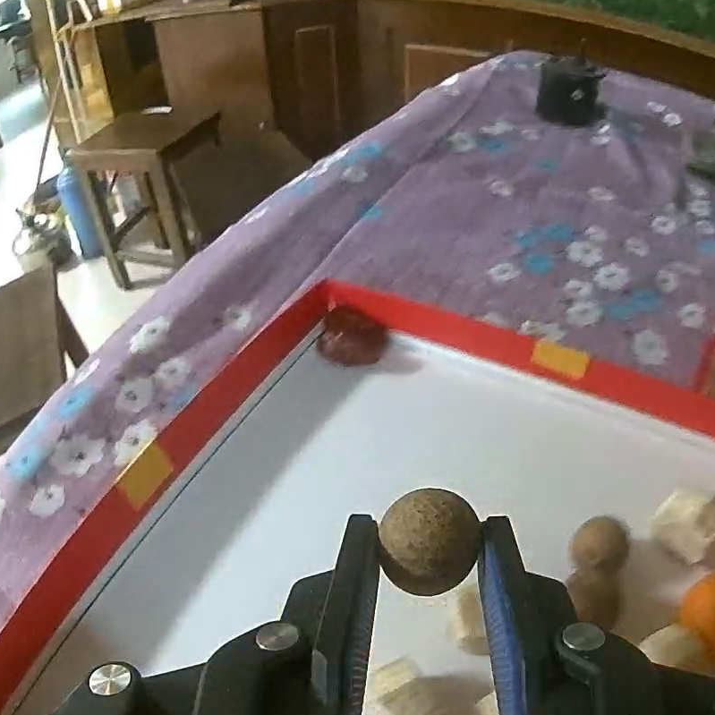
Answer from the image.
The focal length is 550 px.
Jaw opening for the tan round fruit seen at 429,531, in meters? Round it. 0.02 meters
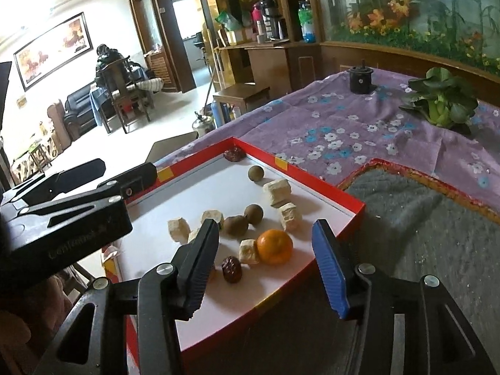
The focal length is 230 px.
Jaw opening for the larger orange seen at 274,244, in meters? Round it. 0.03 meters
